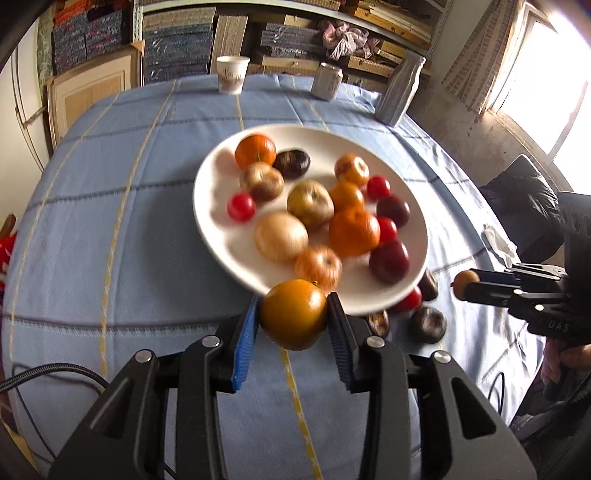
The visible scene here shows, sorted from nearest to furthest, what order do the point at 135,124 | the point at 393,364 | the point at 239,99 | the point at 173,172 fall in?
the point at 393,364 → the point at 173,172 → the point at 135,124 → the point at 239,99

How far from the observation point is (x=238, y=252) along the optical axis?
0.192m

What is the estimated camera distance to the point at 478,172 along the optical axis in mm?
1096

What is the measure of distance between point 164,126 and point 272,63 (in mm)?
1097

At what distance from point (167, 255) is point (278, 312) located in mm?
139

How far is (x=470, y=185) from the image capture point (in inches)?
15.46

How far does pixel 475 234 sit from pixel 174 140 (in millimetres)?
511

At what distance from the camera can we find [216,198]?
21.8 cm

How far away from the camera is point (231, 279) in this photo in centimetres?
19.2

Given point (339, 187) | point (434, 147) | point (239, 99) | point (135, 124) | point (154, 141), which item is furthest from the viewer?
point (434, 147)

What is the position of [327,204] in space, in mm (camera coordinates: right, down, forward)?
(33, -36, 208)

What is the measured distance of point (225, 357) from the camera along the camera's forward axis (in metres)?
0.074

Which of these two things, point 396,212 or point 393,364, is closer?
point 393,364

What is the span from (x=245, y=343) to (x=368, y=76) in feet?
5.309

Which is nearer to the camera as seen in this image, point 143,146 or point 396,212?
point 396,212

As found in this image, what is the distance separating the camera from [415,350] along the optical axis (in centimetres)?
18.3

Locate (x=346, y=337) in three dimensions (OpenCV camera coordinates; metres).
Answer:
(0.022, 0.038, 0.084)

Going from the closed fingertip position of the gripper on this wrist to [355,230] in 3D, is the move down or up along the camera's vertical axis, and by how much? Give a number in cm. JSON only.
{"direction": "up", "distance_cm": 4.6}

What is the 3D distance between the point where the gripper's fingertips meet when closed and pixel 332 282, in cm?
5.0

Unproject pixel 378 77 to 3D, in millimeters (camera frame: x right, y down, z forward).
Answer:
(573, -1106, 1138)

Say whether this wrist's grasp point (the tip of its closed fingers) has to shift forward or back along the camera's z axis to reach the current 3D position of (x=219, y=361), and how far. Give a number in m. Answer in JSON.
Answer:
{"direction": "back", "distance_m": 0.058}

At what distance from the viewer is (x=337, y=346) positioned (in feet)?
0.298

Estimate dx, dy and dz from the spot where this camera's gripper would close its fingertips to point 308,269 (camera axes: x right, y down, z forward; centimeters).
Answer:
(1.2, -1.6, 3.8)

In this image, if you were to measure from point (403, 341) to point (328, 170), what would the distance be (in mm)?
226

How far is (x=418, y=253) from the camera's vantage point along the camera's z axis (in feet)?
0.704

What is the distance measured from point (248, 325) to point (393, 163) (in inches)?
15.21

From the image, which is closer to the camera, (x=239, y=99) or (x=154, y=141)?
(x=154, y=141)
